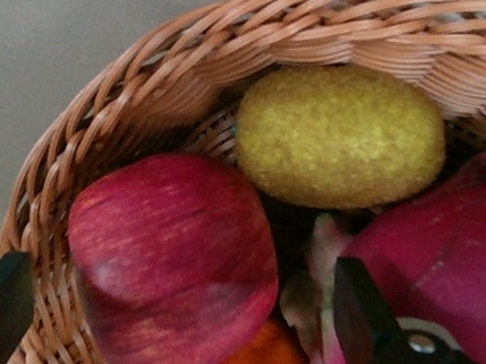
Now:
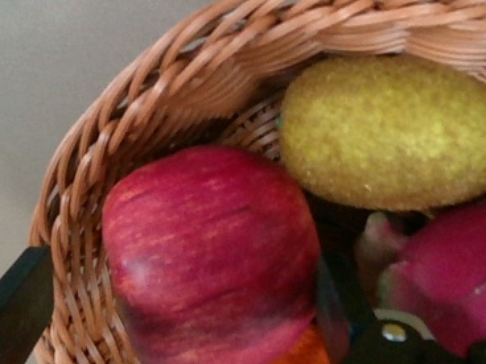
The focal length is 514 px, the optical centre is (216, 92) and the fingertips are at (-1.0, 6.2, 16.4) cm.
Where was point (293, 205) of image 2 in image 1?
[247, 207]
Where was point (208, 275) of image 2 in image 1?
[164, 275]
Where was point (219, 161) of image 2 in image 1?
[177, 168]
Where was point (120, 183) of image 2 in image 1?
[85, 191]
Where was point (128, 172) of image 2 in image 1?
[95, 179]
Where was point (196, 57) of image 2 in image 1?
[157, 70]
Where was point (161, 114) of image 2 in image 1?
[126, 123]
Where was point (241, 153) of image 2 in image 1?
[200, 159]
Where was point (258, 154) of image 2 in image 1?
[218, 160]
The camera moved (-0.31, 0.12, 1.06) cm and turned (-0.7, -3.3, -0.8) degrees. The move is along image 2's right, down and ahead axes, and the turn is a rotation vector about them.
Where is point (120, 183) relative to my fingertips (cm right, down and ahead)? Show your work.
Same point in image 1: (85, 191)
Lens distortion: small
With the camera's turn undone = (85, 191) rotated by (0.7, 3.3, 0.8) degrees = (115, 182)
Shift in x = 115 - 120 = -5 px, too small to triangulate
Estimated depth ≈ 15.3 cm
Right of the camera = (x - centre x) × depth / focal length = (120 - 216) × 15.3 / 514 = -2.9 cm
Down from the camera = (y - centre y) × depth / focal length = (183 - 92) × 15.3 / 514 = 2.7 cm
From the fingertips = (right, down, depth) - fingertips = (-2.9, 2.7, 15.3) - (-1.0, 6.2, 16.4) = (-1.9, -3.5, -1.1) cm
Between the fingers? no
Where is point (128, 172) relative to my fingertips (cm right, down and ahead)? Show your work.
Same point in image 1: (95, 179)
Lens distortion: small
With the camera's turn undone = (95, 179) rotated by (0.7, 3.3, 0.8) degrees = (125, 170)
Shift in x = 125 - 128 = -3 px, too small to triangulate
Estimated depth ≈ 17.4 cm
Right of the camera = (x - centre x) × depth / focal length = (128 - 216) × 17.4 / 514 = -3.0 cm
Down from the camera = (y - centre y) × depth / focal length = (172 - 92) × 17.4 / 514 = 2.7 cm
From the fingertips = (right, down, depth) - fingertips = (-3.0, 2.7, 17.4) - (-1.0, 6.2, 16.4) = (-2.0, -3.5, 1.0) cm
Between the fingers? no
